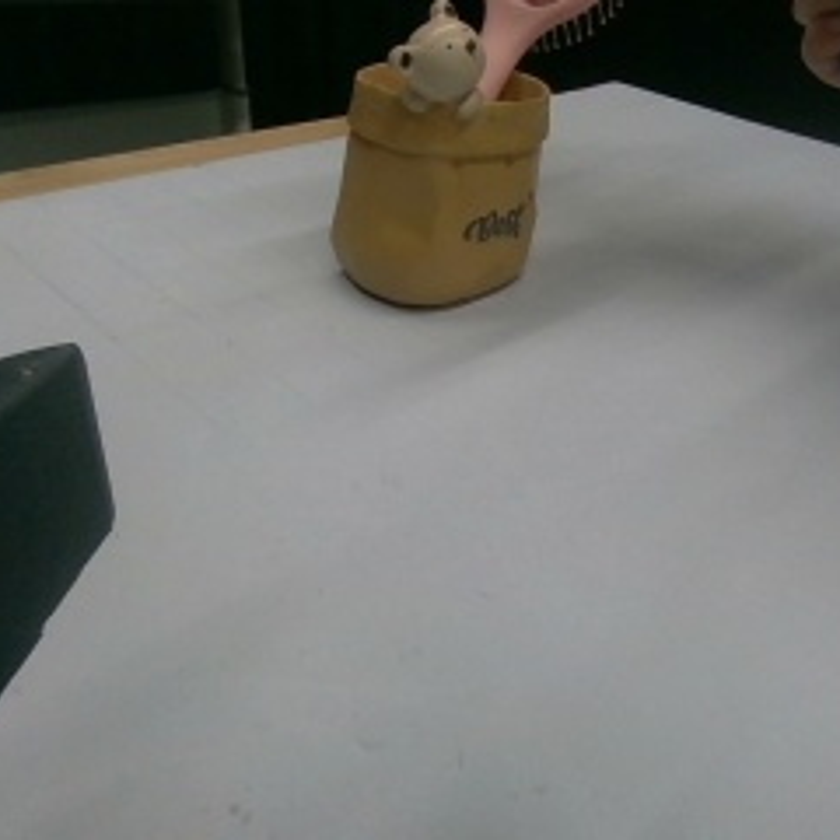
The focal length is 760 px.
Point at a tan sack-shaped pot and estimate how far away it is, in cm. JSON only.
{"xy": [435, 201], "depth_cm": 27.6}
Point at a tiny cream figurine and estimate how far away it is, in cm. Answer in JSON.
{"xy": [442, 57], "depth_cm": 24.3}
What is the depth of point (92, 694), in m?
0.156
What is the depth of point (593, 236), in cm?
38.1
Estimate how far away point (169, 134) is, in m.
1.747
